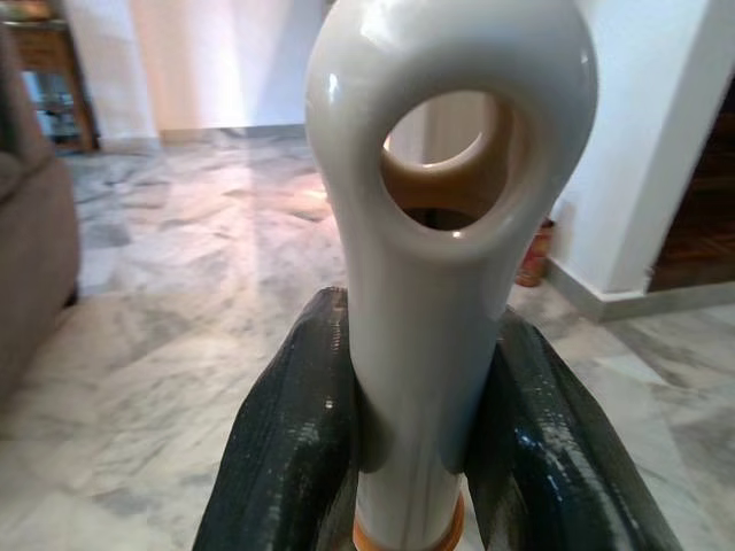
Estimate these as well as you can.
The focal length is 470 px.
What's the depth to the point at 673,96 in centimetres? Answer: 101.4 cm
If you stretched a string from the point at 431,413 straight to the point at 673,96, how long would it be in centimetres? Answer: 121.4 cm
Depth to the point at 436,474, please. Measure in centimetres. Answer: 7.8 cm
